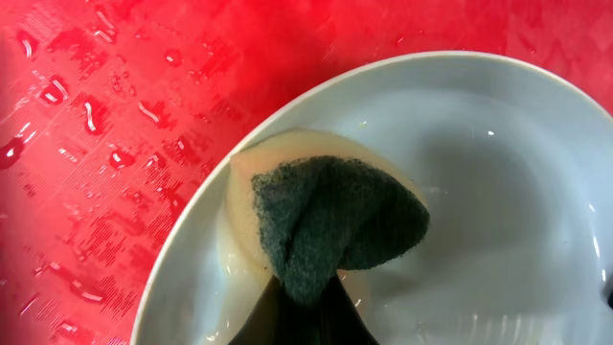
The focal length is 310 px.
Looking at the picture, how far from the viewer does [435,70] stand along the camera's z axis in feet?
0.31

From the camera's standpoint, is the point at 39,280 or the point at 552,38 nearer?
the point at 39,280

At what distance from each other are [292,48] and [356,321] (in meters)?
0.08

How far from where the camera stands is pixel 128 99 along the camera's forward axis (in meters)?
0.09

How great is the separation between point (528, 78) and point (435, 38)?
0.03m

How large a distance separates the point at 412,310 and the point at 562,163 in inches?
3.02

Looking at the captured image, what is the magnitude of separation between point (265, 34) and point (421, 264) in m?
0.09

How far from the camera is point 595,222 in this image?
0.12 metres

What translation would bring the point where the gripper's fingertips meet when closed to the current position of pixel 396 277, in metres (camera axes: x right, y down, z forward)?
(0.033, 0.003, 0.014)

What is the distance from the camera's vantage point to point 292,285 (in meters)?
0.08

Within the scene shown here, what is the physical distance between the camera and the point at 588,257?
0.12m

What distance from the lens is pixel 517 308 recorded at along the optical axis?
0.398 ft

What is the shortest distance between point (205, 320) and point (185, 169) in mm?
48

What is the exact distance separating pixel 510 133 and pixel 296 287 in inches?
3.57

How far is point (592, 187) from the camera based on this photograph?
0.11 metres

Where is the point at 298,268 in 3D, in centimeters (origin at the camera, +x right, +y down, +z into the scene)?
(-0.2, 2.5, 8.2)

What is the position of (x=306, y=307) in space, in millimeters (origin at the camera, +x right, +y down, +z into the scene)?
(0, 34, 78)

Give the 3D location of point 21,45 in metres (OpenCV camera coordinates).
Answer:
(-0.076, -0.034, 0.082)

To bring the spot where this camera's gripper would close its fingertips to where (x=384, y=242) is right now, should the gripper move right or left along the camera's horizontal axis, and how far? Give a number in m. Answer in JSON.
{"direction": "right", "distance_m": 0.028}

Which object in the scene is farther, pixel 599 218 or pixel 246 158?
pixel 599 218

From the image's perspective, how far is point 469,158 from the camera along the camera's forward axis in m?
0.11

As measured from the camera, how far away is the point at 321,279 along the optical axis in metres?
0.08

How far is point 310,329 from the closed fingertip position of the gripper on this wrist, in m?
0.02

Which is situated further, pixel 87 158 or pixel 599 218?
pixel 599 218

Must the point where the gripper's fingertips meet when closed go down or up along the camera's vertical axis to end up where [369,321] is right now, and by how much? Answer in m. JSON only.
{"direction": "down", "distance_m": 0.019}
